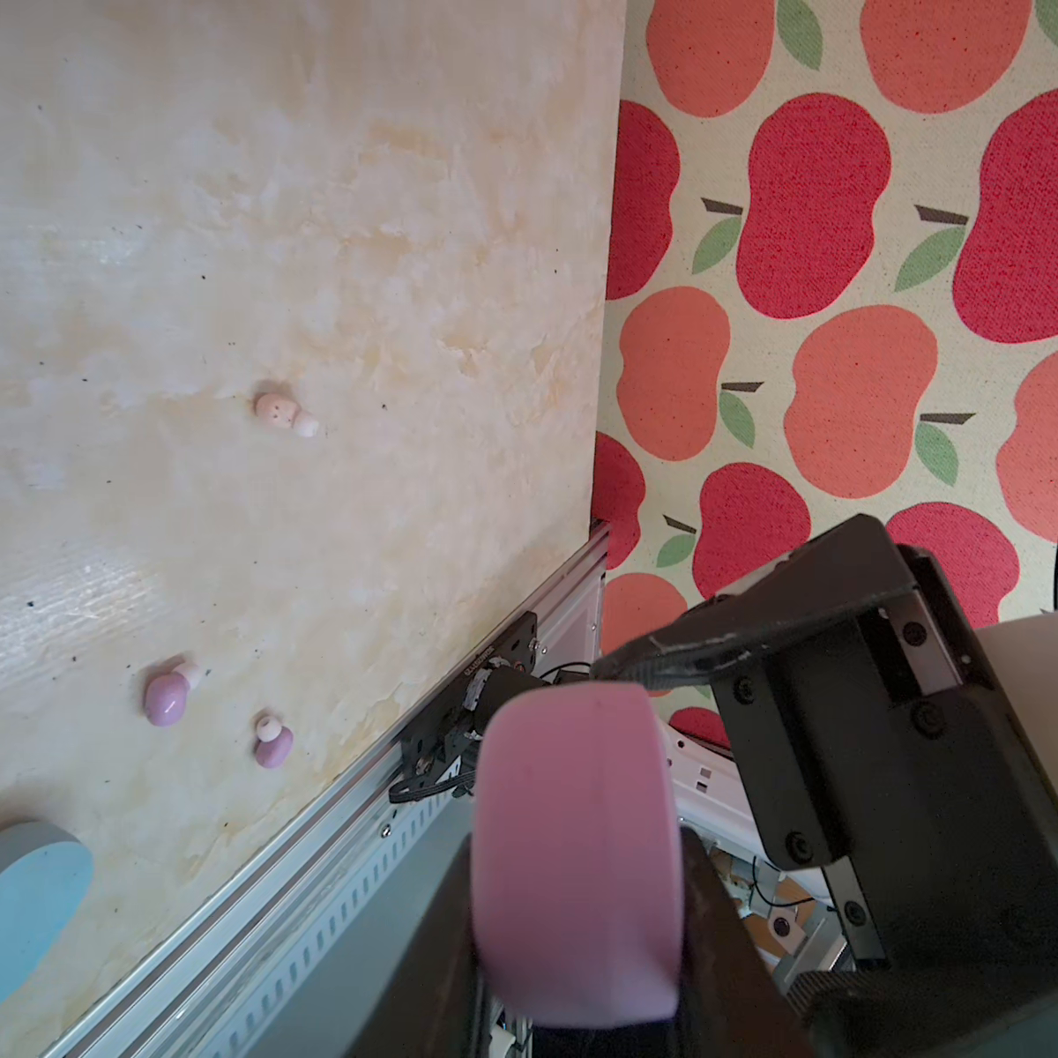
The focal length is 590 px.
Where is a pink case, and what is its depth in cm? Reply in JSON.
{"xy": [574, 828], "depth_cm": 7.2}
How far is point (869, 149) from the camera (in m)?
0.555
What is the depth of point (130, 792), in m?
0.271
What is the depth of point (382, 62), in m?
0.313
